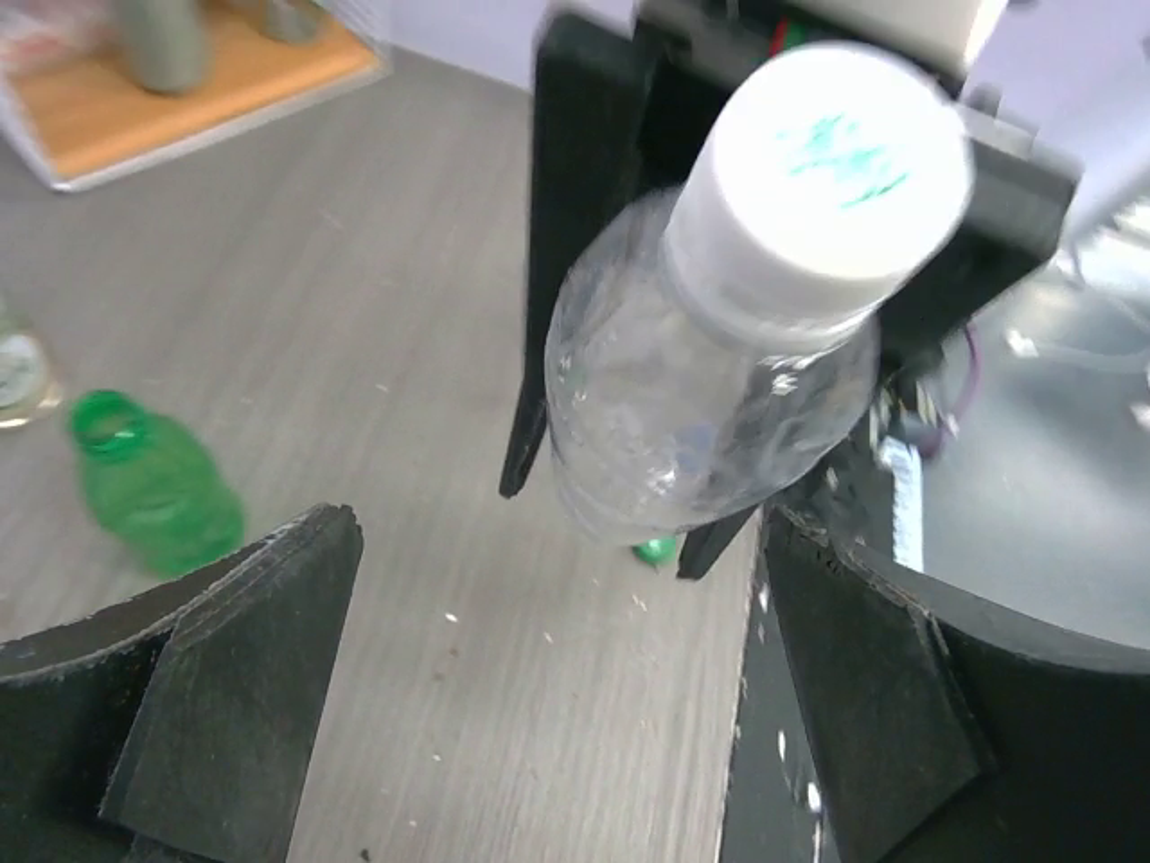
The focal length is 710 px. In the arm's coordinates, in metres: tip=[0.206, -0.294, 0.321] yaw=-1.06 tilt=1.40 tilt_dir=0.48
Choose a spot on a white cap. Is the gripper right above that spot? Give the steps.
White cap: pixel (832, 178)
Where the gripper would land: (477, 725)
Error right in the image ≈ 0.017 m
Error up in the image ≈ 0.006 m
Image right, in the arm's axes = (cos(yaw), sin(yaw)) = (cos(-1.06), sin(-1.06)) = (0.489, -0.872)
Image up, in the arm's axes = (-sin(yaw), cos(yaw)) = (0.872, 0.489)
Move = error right · image right + error up · image up = 0.017 · (0.489, -0.872) + 0.006 · (0.872, 0.489) = (0.014, -0.012) m
Target = tip + move = (0.206, -0.294) + (0.014, -0.012) = (0.220, -0.306) m
Distance to move = √(0.014² + (-0.012)²) = 0.018 m
Lined up (within 0.02 m)? 0.018 < 0.02, so yes
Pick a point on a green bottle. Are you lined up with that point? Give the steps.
Green bottle: pixel (153, 486)
Where the gripper would land: (477, 725)
Error right in the image ≈ -0.162 m
Error up in the image ≈ 0.085 m
Image right, in the arm's axes = (cos(yaw), sin(yaw)) = (cos(-1.06), sin(-1.06)) = (0.489, -0.872)
Image up, in the arm's axes = (-sin(yaw), cos(yaw)) = (0.872, 0.489)
Move = error right · image right + error up · image up = -0.162 · (0.489, -0.872) + 0.085 · (0.872, 0.489) = (-0.005, 0.183) m
Target = tip + move = (0.206, -0.294) + (-0.005, 0.183) = (0.201, -0.111) m
Distance to move = √((-0.005)² + 0.183²) = 0.183 m
Lined up (within 0.02 m)? 0.183 ≥ 0.02, so no
